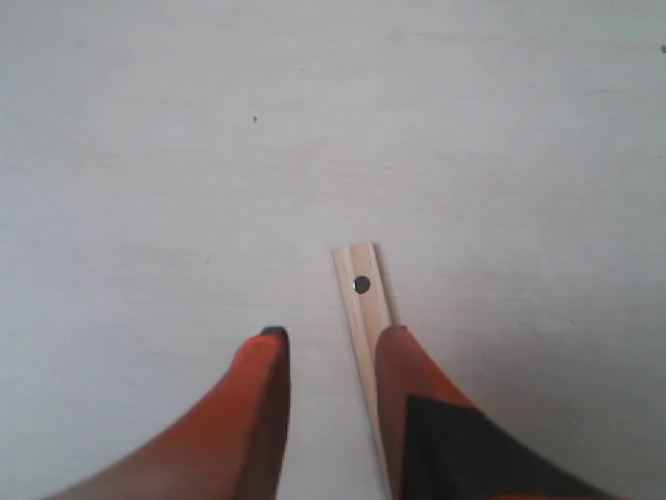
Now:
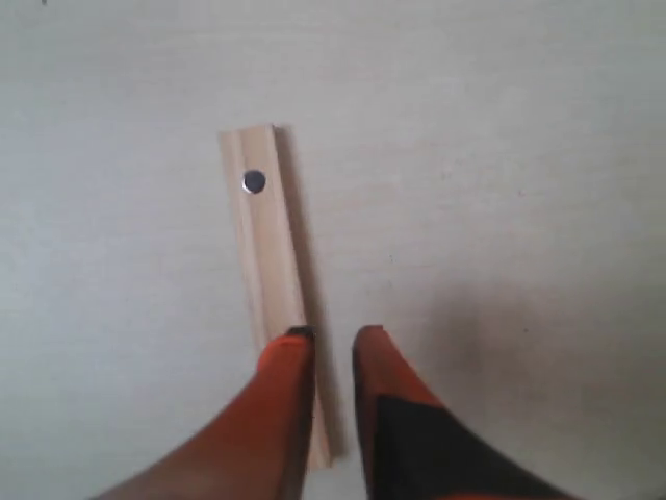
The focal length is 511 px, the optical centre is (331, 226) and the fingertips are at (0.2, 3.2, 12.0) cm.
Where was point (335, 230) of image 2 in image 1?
[431, 327]
